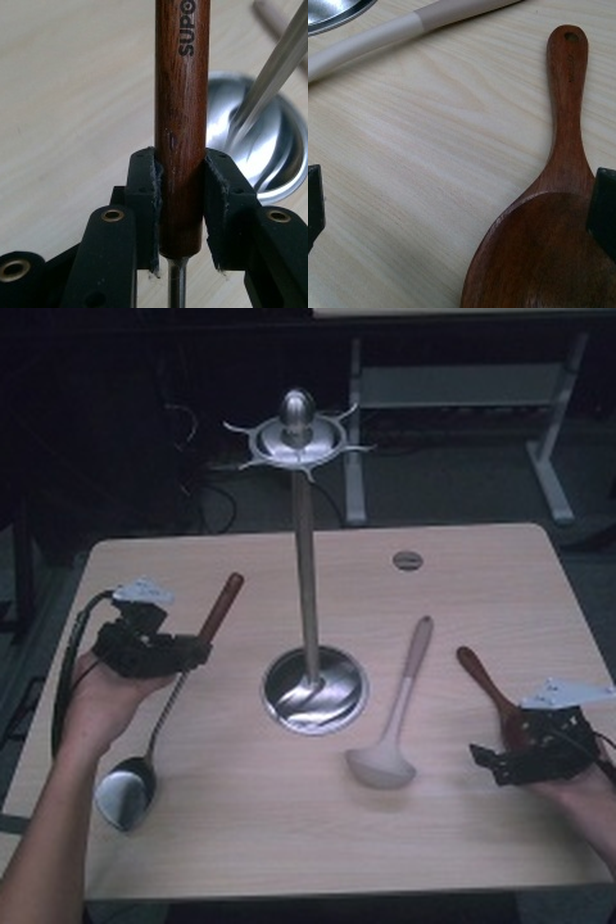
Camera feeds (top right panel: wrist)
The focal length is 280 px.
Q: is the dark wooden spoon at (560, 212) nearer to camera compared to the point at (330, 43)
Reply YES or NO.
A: YES
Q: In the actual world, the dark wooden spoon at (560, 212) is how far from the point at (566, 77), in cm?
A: 7.9 cm
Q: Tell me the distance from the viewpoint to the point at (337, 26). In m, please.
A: 0.197 m
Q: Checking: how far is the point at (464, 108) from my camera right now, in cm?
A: 16.3 cm
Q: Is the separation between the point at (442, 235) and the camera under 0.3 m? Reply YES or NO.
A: YES
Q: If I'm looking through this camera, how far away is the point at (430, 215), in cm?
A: 13.0 cm
